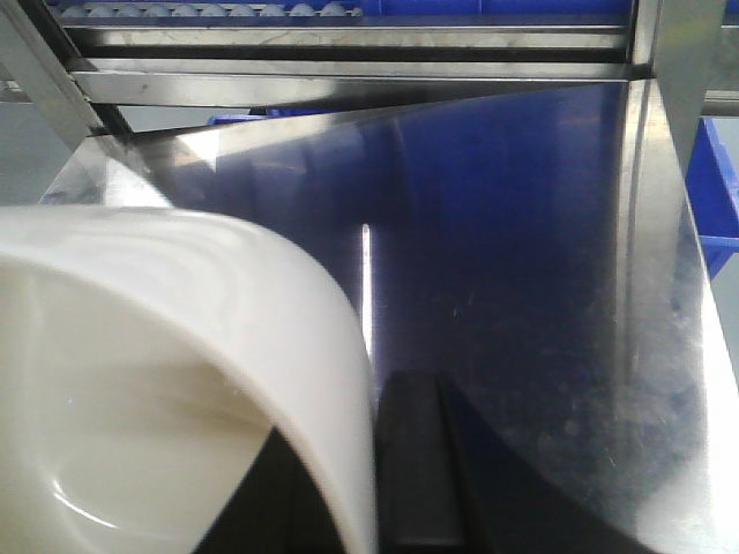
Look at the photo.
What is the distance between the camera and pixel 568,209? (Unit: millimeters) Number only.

436

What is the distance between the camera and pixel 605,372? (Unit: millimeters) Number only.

347

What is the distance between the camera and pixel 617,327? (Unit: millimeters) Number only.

365

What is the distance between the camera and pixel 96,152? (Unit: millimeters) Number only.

642

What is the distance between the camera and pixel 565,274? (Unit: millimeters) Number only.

399

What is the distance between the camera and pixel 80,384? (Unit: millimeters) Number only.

152

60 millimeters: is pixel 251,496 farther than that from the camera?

yes

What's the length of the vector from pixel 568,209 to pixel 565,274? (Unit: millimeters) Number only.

63

